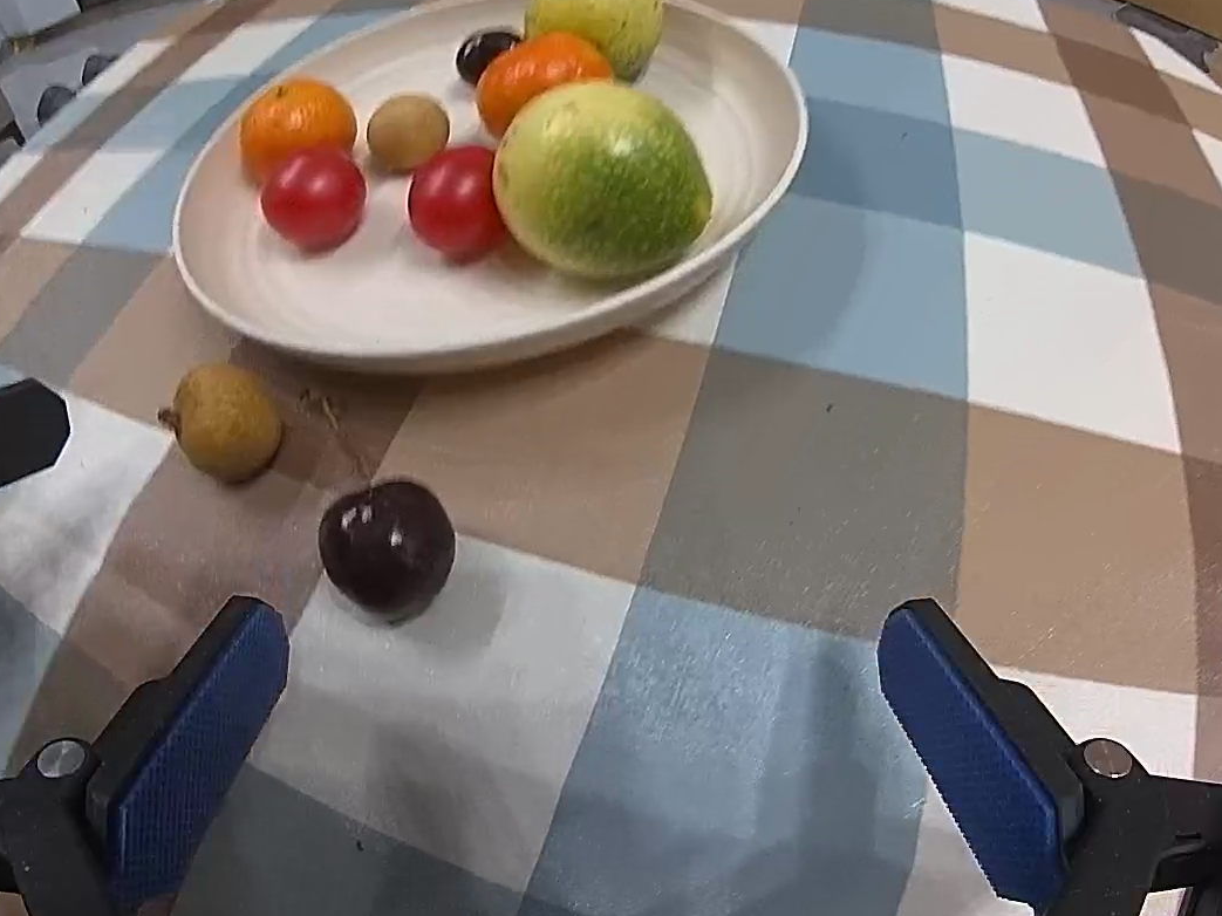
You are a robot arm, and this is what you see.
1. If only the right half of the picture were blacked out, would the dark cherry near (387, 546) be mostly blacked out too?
no
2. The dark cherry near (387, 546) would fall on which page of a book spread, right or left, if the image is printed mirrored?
right
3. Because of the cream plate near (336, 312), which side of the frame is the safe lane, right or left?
right
